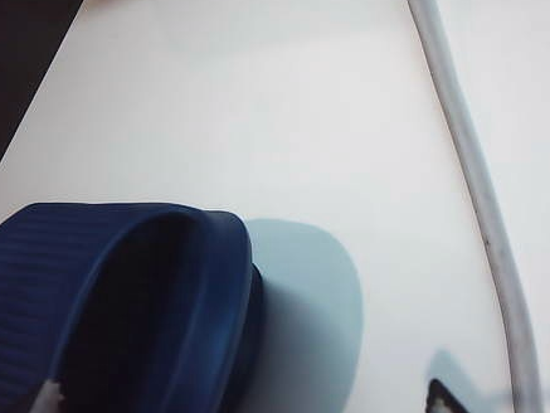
1. How far away does the spot at (526, 188) sit from the point where this was shot in centimetres? Reply in plain English.
Approximately 19.9 cm.
2. Camera distance of the spot at (314, 311) in centimetres? Reply in plain English.
Roughly 25.4 cm from the viewpoint.
3. Estimate how far from the lens the spot at (495, 87) is. I need it in centimetres. Reply in plain English.
Close to 22.5 cm.
4. Looking at this photo, what's the depth of the spot at (45, 189) in centimetres? Reply in plain English.
I'd estimate 59.9 cm.
5. camera to the spot at (481, 197) distance pls
I need it in centimetres. Reply in plain English.
Its depth is about 20.9 cm.
6. How far are the spot at (288, 287) and the spot at (481, 197) from each other in centimetres? Reply in plain English.
They're about 10.2 cm apart.
7. what is distance of the spot at (8, 370) to the camera
I need it in centimetres. Reply in plain English.
Its depth is about 21.4 cm.
8. What's the range from the camera to the spot at (288, 287) in centimetres? Reply in plain English.
It's 27.1 cm away.
